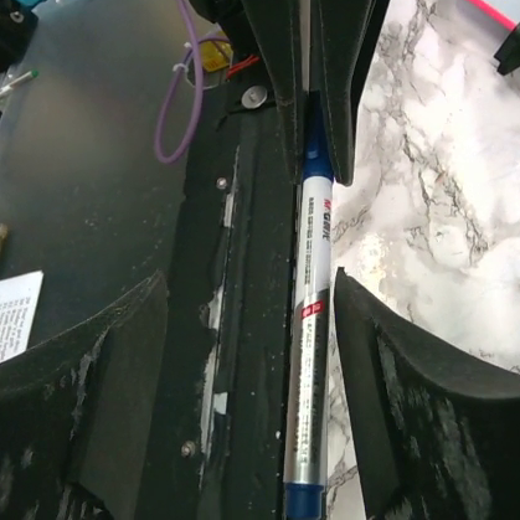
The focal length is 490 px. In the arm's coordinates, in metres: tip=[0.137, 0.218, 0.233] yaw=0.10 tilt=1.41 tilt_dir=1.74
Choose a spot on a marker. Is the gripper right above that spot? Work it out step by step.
Marker: at (305, 439)
Going straight down, the gripper lands at: (398, 403)
Gap right in the image ~ 0.016 m, after correcting for the viewing angle (in raw pixels, the point is left of the landing spot)
Gap up in the image ~ -0.043 m
Image right, in the arm's axes = (cos(yaw), sin(yaw)) = (cos(0.10), sin(0.10)) = (0.995, 0.100)
Image up, in the arm's axes = (-sin(yaw), cos(yaw)) = (-0.100, 0.995)
Move = gap right * image right + gap up * image up = 0.016 * (0.995, 0.100) + (-0.043) * (-0.100, 0.995) = (0.020, -0.041) m
New position = tip + move = (0.137, 0.218) + (0.020, -0.041) = (0.157, 0.177) m
Distance to move = sqrt(0.020**2 + (-0.041)**2) = 0.046 m
Lined up (within 0.02 m)? 0.046 >= 0.02, so no
